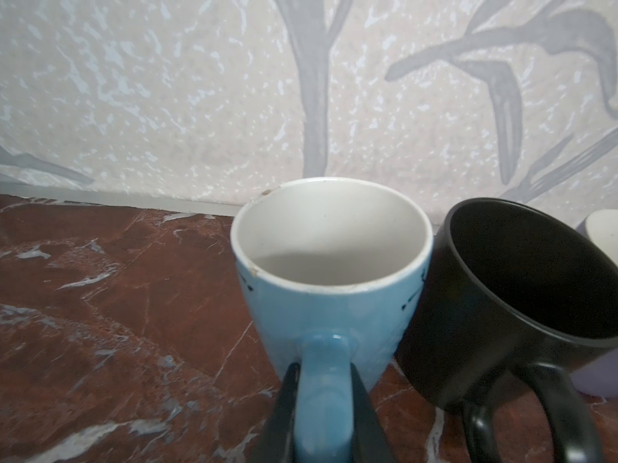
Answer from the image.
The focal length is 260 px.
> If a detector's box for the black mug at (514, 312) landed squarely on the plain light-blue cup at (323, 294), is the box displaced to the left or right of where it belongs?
Left.
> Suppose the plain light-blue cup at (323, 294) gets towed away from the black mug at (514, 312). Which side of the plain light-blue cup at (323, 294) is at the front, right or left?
Left.
